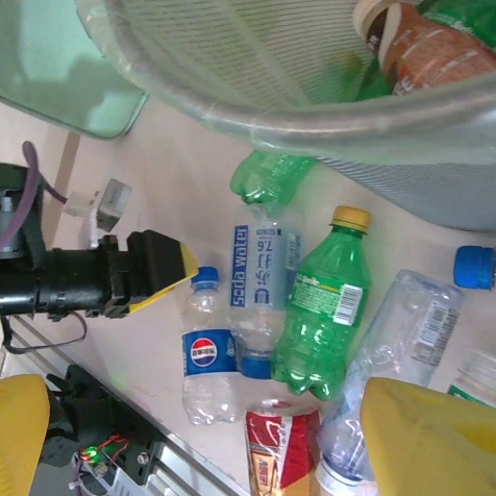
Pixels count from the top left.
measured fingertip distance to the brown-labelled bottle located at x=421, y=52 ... 10 in
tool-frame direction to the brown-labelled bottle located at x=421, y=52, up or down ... up
